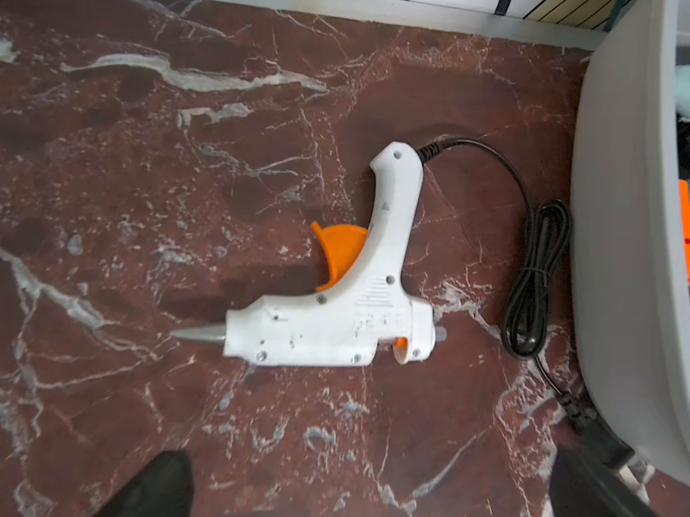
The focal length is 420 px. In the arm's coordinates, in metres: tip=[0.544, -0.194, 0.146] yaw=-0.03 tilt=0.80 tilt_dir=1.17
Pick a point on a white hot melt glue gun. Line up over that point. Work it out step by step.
White hot melt glue gun: pixel (328, 328)
Spot straight below the gripper: (284, 403)
Error right in the picture ≈ 0.015 m
Error up in the picture ≈ 0.033 m
Picture right, in the arm's axes = (cos(yaw), sin(yaw)) = (cos(-0.03), sin(-0.03)) = (1.000, -0.030)
Picture up, in the arm's axes = (-sin(yaw), cos(yaw)) = (0.030, 1.000)
Move = error right × picture right + error up × picture up = 0.015 × (1.000, -0.030) + 0.033 × (0.030, 1.000) = (0.016, 0.033) m
Target = tip + move = (0.544, -0.194) + (0.016, 0.033) = (0.560, -0.161) m
Distance to move = √(0.016² + 0.033²) = 0.037 m
Lined up to begin with (within 0.02 m)? 0.037 ≥ 0.02, so no
